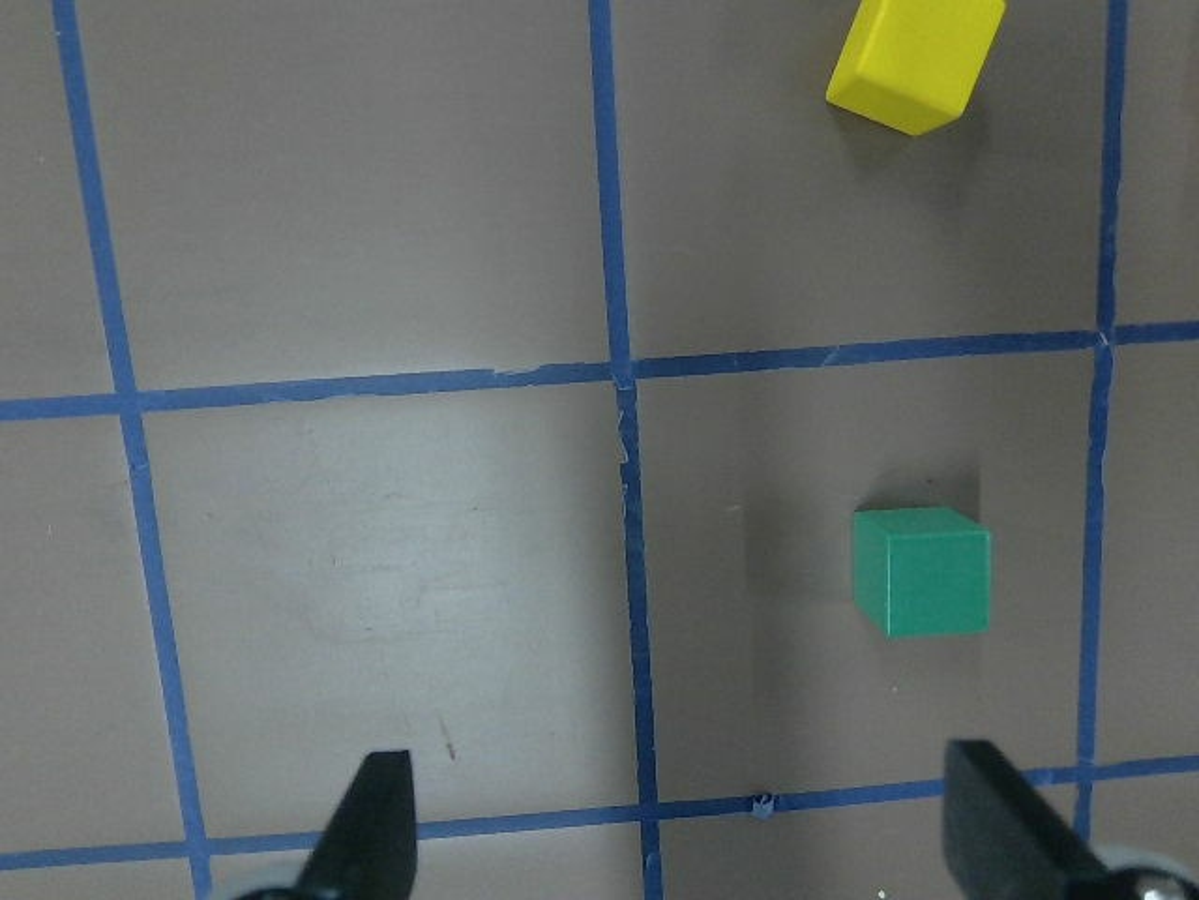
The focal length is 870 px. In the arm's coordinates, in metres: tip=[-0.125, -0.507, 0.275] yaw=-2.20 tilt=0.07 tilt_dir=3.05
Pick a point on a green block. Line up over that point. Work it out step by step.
Green block: at (922, 561)
Where the gripper would land: (608, 474)
Offset right in the picture ≈ 0.143 m
Offset up in the picture ≈ -0.035 m
Picture right, in the arm's axes = (cos(yaw), sin(yaw)) = (cos(-2.20), sin(-2.20)) = (-0.589, -0.808)
Picture up, in the arm's axes = (-sin(yaw), cos(yaw)) = (0.808, -0.589)
Move = offset right · picture right + offset up · picture up = 0.143 · (-0.589, -0.808) + (-0.035) · (0.808, -0.589) = (-0.113, -0.095) m
New position = tip + move = (-0.125, -0.507) + (-0.113, -0.095) = (-0.238, -0.602) m
Length of the move = √((-0.113)² + (-0.095)²) = 0.148 m
Lined up before the move (within 0.02 m)? 0.148 ≥ 0.02, so no
